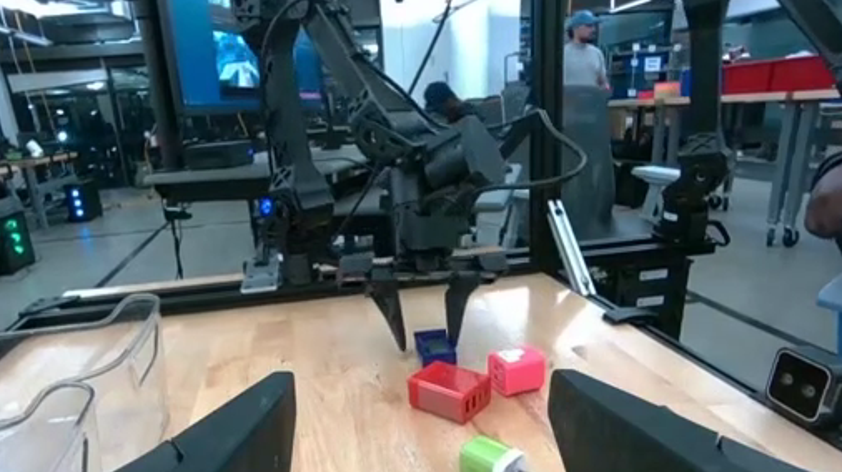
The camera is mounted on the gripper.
[request] Estimate the red block at (450, 389)'s real width, not how big it looks in the image. (Unit: millimetres) A rough figure will do. Number only.
[reply] 66
[request] Farther one, the red block at (450, 389) or the green charger at (490, 461)?
[reply] red block
[request] What's the range from the camera to the dark blue block at (435, 346)? (Unit: millimetres) A rough figure will do. Number only.
[reply] 549
[request] Please estimate how far the green charger at (490, 461) lies from the red block at (450, 389). (Unit: millimetres) A rough figure will do. Number only.
[reply] 100
